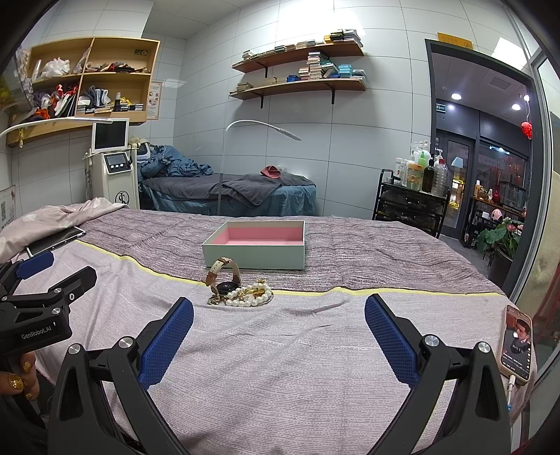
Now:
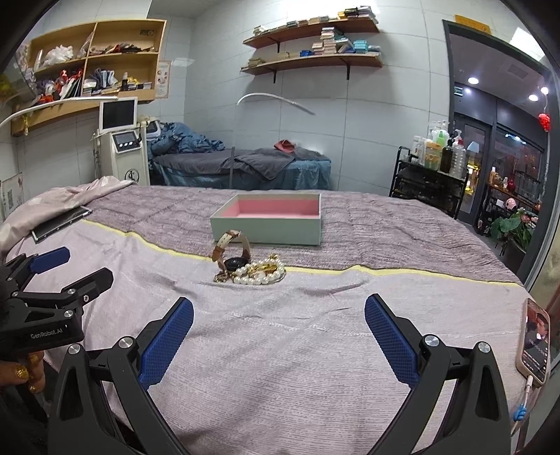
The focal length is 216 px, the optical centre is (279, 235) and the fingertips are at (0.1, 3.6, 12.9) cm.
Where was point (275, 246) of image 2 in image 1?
[263, 272]
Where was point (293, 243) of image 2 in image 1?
[279, 268]
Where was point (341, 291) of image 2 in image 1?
[323, 310]
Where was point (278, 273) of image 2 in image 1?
[266, 296]
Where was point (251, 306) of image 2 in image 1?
[242, 325]
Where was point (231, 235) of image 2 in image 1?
[222, 262]
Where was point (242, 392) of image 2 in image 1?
[238, 399]
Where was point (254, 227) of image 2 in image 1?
[243, 254]
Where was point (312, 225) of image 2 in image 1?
[296, 251]
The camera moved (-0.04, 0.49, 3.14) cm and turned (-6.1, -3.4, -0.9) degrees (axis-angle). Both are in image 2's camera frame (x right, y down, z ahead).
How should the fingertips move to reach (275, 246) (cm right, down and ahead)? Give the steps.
Match in image 1: (263, 272)
Lens distortion: small
With the camera's turn undone = (263, 272) rotated by (6.1, 3.4, 0.9) degrees = (276, 248)
Parallax in y = 248 - 246 = 2 px, too small to triangulate
Depth ≈ 36.8 cm
Right of the camera = (x - centre x) × depth / focal length = (275 - 279) × 36.8 / 216 = -0.7 cm
Down from the camera = (y - centre y) × depth / focal length = (246 - 235) × 36.8 / 216 = 1.9 cm
Offset = (right, down, depth) - fingertips = (-0.7, 1.9, 36.8) - (0.1, 3.6, 12.9) = (-0.8, -1.7, 23.9) cm
Between the fingers? no
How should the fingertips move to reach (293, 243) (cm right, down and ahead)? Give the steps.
Match in image 1: (279, 268)
Lens distortion: small
With the camera's turn undone = (279, 268) rotated by (6.1, 3.4, 0.9) degrees = (291, 245)
Parallax in x = 291 - 293 = -2 px, too small to triangulate
Depth ≈ 37.0 cm
Right of the camera = (x - centre x) × depth / focal length = (293 - 279) × 37.0 / 216 = 2.4 cm
Down from the camera = (y - centre y) × depth / focal length = (243 - 235) × 37.0 / 216 = 1.4 cm
Offset = (right, down, depth) - fingertips = (2.4, 1.4, 37.0) - (0.1, 3.6, 12.9) = (2.3, -2.2, 24.1) cm
Between the fingers? no
